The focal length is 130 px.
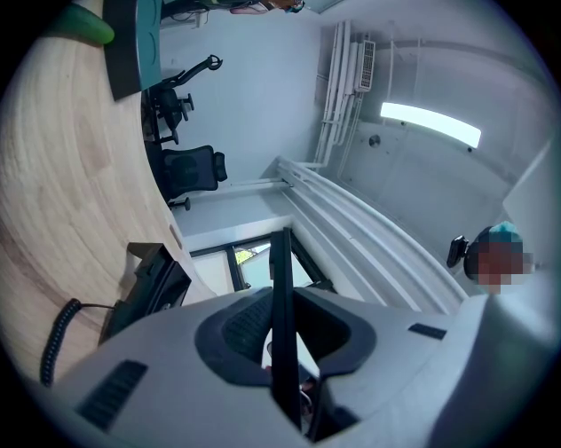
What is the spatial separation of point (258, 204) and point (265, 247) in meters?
0.626

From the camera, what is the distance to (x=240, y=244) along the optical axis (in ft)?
5.283

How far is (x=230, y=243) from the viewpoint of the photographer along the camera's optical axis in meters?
1.574

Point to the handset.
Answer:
(280, 264)

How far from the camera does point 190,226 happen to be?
1.388 meters

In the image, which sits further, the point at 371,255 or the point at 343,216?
the point at 343,216

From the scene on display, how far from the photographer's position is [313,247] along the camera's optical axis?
1466mm

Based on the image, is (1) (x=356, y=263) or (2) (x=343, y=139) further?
(2) (x=343, y=139)

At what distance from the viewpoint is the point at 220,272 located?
4.414 feet

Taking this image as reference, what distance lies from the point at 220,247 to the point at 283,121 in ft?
7.014

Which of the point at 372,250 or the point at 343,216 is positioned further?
the point at 343,216

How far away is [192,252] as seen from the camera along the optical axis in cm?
139.8

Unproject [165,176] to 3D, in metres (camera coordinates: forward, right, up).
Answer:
(1.019, -1.106, 0.451)

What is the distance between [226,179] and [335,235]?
1.879 metres

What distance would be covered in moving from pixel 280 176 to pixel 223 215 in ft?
3.946

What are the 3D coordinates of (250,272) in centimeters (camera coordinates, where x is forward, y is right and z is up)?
(165.7, -38.4, -63.3)

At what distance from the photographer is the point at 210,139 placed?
5.351ft

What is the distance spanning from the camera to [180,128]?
134.3 cm
